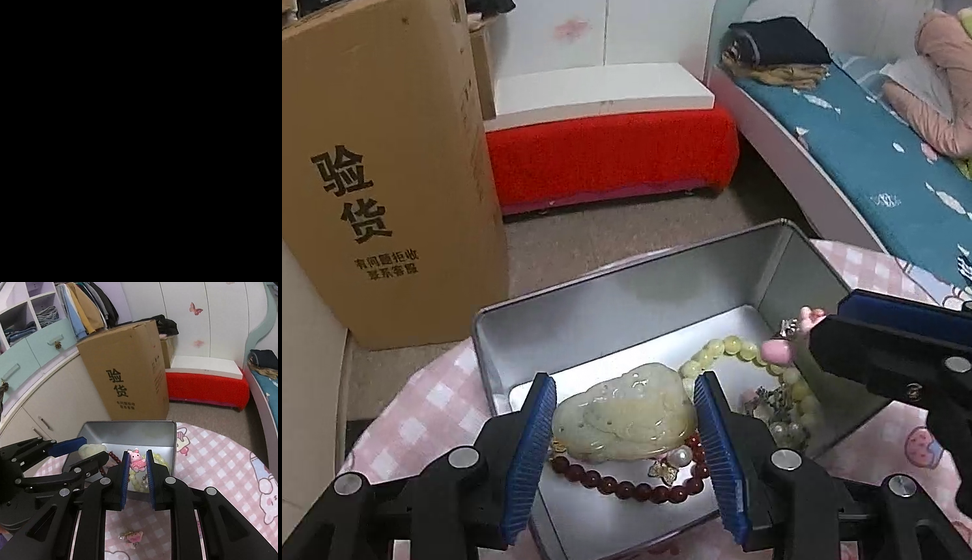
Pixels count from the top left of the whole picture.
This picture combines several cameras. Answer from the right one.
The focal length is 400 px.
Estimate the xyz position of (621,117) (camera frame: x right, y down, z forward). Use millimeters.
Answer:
(-17, -459, 1077)

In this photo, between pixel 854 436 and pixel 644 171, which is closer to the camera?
pixel 854 436

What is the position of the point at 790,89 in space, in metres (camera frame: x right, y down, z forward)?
(0.536, -0.627, 1.134)

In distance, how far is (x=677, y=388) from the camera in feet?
0.402

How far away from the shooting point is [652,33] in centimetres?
121.2

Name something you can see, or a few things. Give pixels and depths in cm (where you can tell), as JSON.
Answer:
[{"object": "red bench", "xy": [608, 152], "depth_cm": 113.2}, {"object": "bed", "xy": [921, 190], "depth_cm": 83.8}, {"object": "tall cardboard box", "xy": [367, 158], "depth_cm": 56.8}, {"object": "pale yellow-green bead bracelet", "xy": [731, 348]}, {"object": "open metal tin", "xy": [627, 281], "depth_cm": 15.9}, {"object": "pale green jade pendant", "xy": [621, 419], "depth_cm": 11.5}]

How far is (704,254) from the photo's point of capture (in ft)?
0.547

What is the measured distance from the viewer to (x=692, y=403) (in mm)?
122

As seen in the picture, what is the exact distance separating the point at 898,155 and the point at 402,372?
4.991ft

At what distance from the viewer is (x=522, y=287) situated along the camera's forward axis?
3.722 feet

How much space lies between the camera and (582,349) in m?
0.186

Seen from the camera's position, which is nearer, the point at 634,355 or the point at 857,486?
the point at 857,486

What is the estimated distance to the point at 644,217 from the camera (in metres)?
1.337

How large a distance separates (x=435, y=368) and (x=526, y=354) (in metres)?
0.066

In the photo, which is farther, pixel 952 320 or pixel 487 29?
pixel 487 29

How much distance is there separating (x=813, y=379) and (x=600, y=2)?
1326 mm

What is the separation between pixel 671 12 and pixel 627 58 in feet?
0.753

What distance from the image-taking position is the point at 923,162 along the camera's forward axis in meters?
0.942
